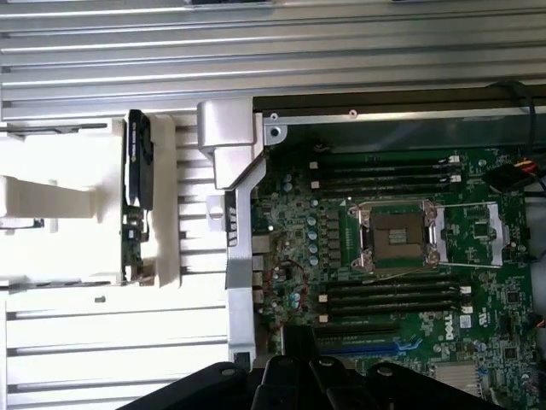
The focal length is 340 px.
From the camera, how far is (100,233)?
1.207 feet

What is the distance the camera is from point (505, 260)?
0.36 m

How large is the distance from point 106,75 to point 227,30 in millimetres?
150

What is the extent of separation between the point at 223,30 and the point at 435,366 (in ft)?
1.45

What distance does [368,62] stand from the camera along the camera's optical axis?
387 millimetres

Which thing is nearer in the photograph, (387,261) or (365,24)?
(387,261)

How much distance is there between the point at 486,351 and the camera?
356mm

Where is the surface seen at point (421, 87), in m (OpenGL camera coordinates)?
(0.171, 0.140, -0.384)

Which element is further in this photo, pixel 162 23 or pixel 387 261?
pixel 162 23

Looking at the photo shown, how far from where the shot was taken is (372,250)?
0.36 m

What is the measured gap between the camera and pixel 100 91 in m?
0.39

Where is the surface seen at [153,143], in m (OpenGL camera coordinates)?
(-0.129, 0.070, -0.363)

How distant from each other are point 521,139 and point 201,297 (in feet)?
1.20

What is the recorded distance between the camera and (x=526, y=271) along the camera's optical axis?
360mm

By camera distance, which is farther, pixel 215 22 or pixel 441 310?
pixel 215 22

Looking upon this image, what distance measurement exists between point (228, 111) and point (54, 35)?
321 millimetres

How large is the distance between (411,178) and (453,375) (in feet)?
0.70

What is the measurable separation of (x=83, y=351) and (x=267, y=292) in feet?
0.72

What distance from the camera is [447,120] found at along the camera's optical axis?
0.22m

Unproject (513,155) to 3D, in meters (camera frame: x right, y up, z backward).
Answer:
(0.266, 0.059, -0.366)

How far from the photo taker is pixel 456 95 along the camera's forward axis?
0.697 feet
